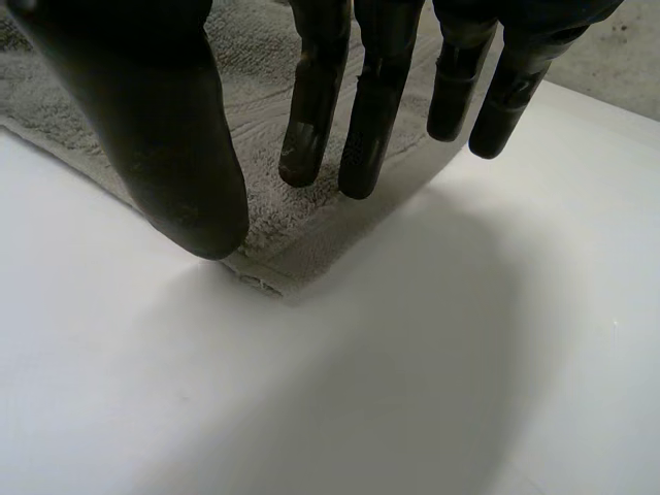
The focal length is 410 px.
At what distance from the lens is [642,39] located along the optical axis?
1.508 ft

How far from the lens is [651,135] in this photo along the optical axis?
41.0cm

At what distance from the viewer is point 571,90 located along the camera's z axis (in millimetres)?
521

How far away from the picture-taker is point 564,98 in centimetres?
47.2

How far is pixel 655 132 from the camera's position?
0.420m

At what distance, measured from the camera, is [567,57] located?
514 millimetres
